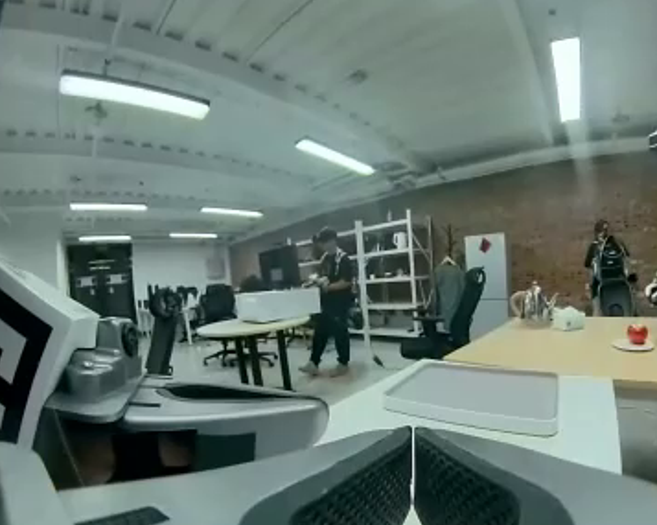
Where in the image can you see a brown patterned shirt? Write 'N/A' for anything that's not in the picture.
N/A
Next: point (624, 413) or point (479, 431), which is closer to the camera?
Point (479, 431).
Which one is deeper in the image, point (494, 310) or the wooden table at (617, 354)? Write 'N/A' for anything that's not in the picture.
Point (494, 310).
